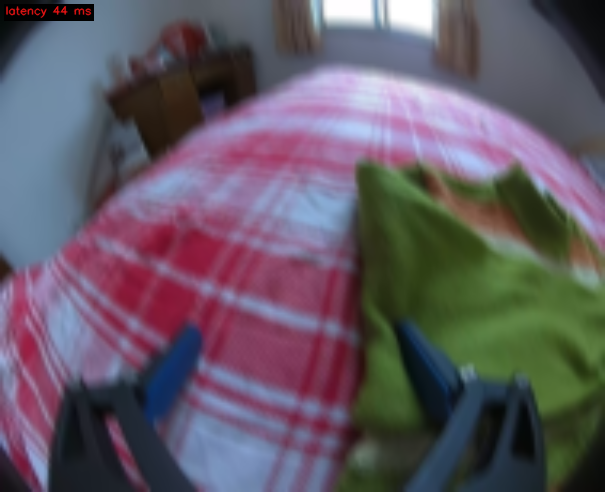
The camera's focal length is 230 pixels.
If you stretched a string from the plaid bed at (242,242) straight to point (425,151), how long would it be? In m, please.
Around 0.235 metres.

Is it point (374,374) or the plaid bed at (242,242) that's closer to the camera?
Point (374,374).

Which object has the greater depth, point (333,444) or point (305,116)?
Point (305,116).

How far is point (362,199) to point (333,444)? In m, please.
Around 0.135 metres.

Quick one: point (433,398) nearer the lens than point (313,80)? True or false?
True.

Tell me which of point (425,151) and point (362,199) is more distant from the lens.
Point (425,151).

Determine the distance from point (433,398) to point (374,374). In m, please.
Around 0.028 metres.

